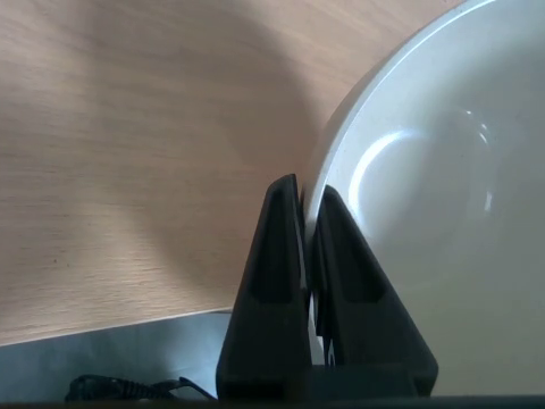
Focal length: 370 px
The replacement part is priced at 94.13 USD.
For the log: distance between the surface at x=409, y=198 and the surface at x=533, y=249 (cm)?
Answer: approximately 6.7 cm
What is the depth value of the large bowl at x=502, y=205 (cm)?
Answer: approximately 19.1 cm
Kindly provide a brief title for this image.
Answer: Gripper at the Rim of a Bowl
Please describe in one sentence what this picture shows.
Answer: A black two-fingered gripper is positioned at the rim of a glossy, pale bowl on a light wooden surface, with a black cable visible beyond the surface's edge.
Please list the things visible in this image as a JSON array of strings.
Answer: ["black gripper fingers", "pale glossy bowl", "light wooden surface", "black cable", "grey surface"]
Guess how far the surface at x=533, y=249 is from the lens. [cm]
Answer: approximately 18.4 cm
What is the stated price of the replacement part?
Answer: 94.13 USD
